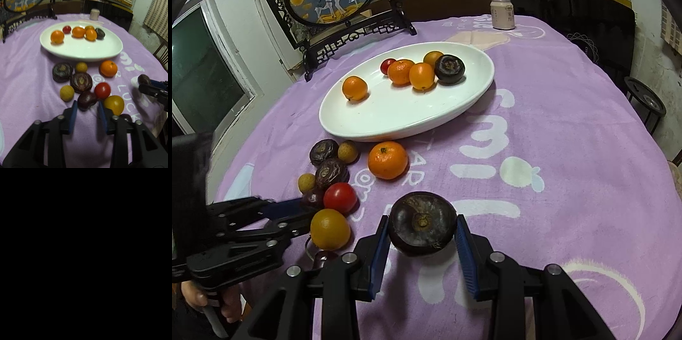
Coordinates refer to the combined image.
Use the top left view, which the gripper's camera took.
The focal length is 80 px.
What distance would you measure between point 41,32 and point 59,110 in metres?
0.32

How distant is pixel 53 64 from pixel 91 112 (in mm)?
130

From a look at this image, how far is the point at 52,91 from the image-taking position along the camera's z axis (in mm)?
134

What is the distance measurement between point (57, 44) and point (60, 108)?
0.18 m

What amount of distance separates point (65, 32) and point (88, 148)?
0.32 m

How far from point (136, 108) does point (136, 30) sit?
1.73 meters

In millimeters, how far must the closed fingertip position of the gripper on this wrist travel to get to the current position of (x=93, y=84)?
41

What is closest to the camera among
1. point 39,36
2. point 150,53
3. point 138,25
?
point 39,36

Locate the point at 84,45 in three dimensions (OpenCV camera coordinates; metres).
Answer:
(-0.001, -0.111, 0.213)

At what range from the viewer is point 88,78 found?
0.461 feet

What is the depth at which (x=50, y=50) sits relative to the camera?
143mm

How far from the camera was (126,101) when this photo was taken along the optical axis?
146 mm

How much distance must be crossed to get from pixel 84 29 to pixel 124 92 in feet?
0.74

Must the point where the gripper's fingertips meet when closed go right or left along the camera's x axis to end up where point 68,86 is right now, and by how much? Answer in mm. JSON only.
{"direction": "left", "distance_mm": 31}

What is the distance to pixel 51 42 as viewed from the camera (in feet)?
0.66

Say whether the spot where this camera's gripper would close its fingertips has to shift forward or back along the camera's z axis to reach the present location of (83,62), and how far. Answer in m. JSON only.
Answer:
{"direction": "forward", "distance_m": 0.024}

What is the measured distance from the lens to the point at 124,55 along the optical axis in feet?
0.74

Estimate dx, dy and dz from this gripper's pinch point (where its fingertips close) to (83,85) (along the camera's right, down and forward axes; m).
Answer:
(-0.007, -0.030, 0.002)

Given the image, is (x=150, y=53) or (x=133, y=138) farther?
(x=150, y=53)

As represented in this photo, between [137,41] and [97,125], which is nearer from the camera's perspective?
[97,125]

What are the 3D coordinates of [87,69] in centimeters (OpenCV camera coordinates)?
(0.8, -3.2, 17.4)

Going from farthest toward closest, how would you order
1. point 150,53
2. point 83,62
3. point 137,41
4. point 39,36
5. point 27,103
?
point 137,41 > point 150,53 > point 39,36 > point 83,62 > point 27,103

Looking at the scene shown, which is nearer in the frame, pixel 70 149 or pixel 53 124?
pixel 53 124

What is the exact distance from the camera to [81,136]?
103mm

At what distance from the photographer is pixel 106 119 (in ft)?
0.25

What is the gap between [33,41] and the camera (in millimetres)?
210

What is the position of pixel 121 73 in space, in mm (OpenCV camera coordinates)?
(93, -27, 184)
